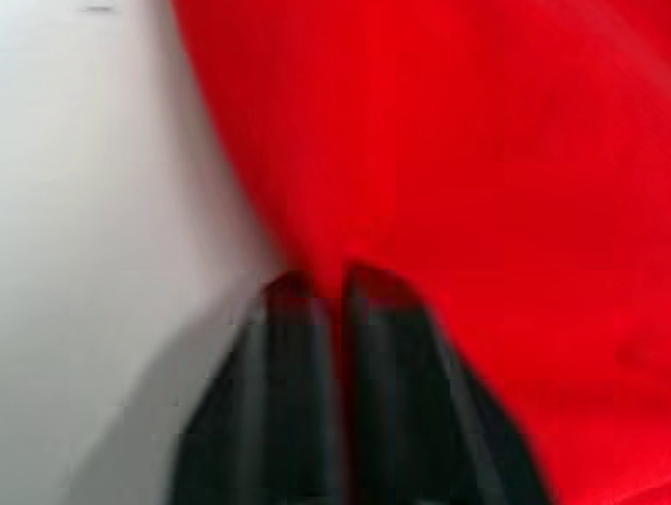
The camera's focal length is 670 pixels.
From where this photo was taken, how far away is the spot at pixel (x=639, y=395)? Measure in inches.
4.3
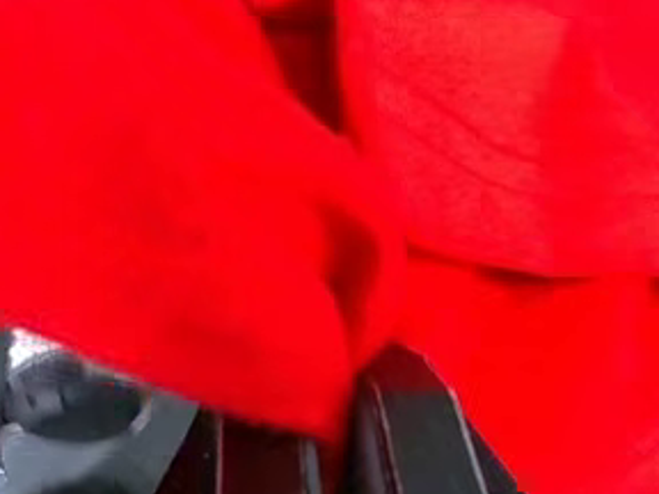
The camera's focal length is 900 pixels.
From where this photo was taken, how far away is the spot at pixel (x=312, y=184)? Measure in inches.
3.2
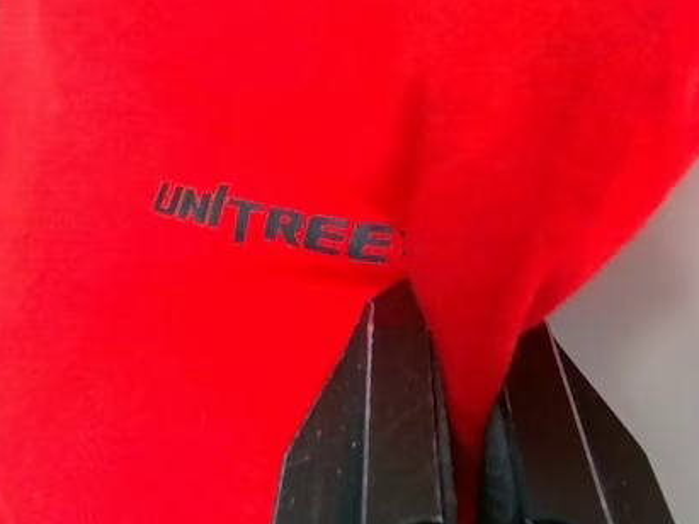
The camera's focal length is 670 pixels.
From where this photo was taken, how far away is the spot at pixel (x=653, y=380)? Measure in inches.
3.4
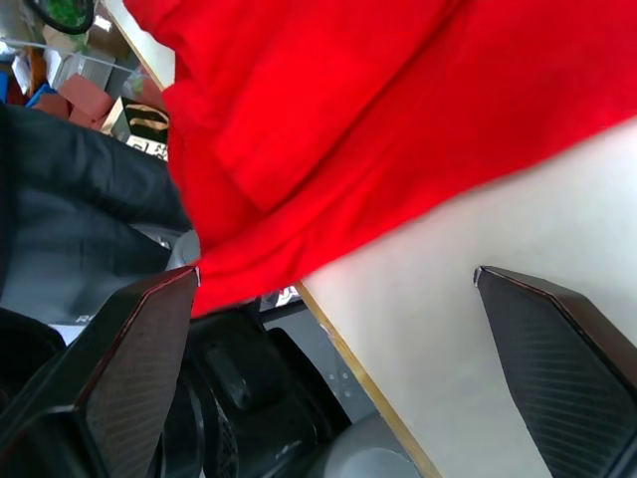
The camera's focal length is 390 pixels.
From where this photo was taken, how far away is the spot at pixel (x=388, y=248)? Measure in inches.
4.7
